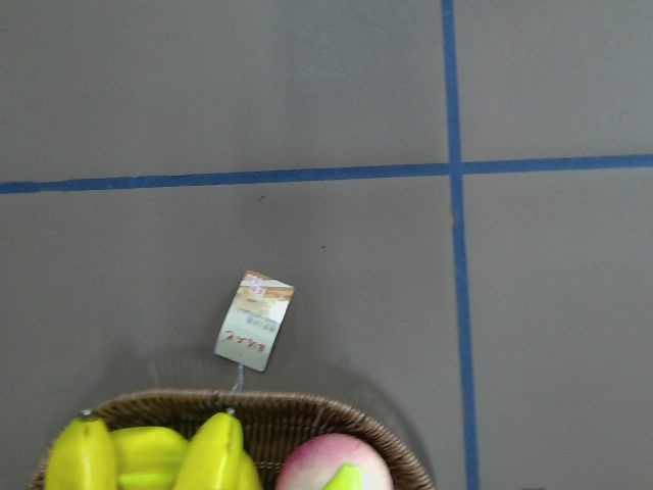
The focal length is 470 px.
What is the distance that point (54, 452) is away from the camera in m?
0.294

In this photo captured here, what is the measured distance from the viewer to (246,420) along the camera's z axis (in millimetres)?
358

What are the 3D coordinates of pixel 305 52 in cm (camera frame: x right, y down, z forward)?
(-1.9, -16.0, 39.4)

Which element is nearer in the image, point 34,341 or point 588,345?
point 588,345

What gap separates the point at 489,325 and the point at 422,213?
0.102 metres

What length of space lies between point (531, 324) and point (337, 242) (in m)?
0.166

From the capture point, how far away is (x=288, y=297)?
0.381m

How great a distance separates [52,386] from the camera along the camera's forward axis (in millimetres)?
390

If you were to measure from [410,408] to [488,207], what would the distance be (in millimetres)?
172

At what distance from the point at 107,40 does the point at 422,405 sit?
403 millimetres

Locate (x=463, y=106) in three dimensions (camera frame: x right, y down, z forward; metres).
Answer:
(0.111, -0.111, 0.384)

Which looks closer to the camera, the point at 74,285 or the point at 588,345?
the point at 588,345

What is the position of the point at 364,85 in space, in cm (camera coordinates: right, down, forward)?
(3.1, -13.1, 39.0)

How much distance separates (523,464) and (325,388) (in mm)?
164

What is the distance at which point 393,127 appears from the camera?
0.387m

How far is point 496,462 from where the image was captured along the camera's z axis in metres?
0.368

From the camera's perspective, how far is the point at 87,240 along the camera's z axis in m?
0.395

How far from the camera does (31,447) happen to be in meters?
0.389

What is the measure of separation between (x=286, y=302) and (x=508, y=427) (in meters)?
0.200

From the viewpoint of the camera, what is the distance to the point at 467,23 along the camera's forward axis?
1.273 ft
